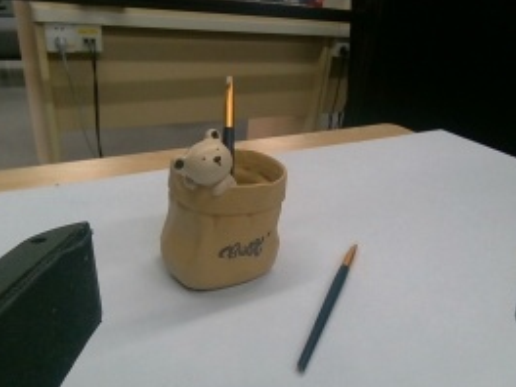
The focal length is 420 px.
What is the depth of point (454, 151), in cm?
60.6
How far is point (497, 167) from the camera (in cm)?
56.9
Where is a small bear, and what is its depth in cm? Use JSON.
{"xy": [204, 165], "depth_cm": 23.7}
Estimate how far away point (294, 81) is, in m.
1.871
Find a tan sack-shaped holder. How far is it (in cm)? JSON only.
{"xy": [219, 237], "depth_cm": 26.5}
